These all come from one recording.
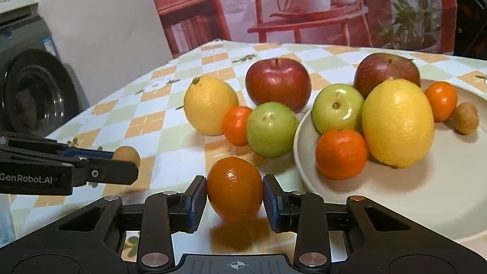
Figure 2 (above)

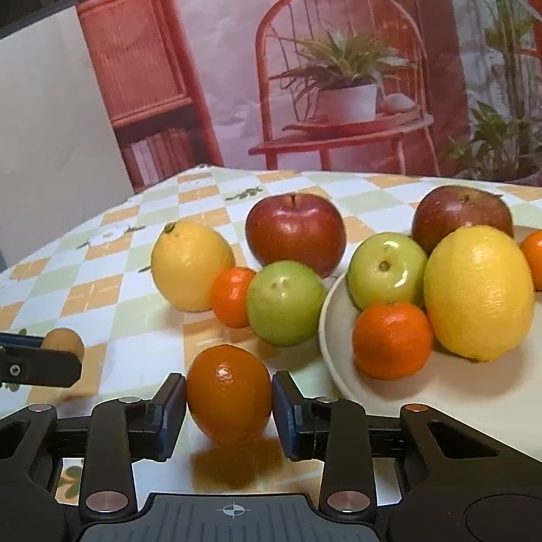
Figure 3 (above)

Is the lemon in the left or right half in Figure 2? right
